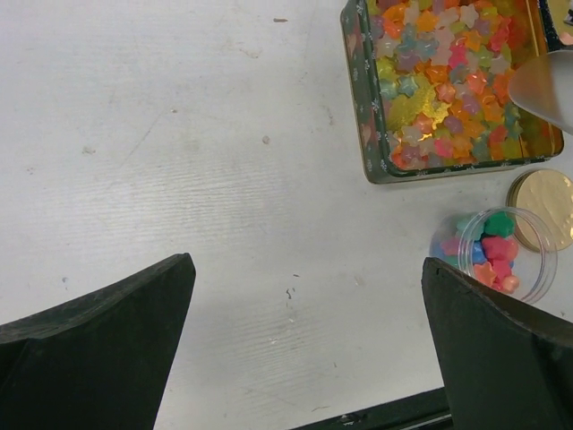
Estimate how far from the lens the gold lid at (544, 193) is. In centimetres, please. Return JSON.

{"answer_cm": 37.9}

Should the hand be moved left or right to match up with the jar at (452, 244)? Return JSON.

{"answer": "right"}

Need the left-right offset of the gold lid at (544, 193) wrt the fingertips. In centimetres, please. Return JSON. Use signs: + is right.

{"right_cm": 22.5}

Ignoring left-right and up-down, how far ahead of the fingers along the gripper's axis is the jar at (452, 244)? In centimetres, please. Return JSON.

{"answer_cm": 10.9}

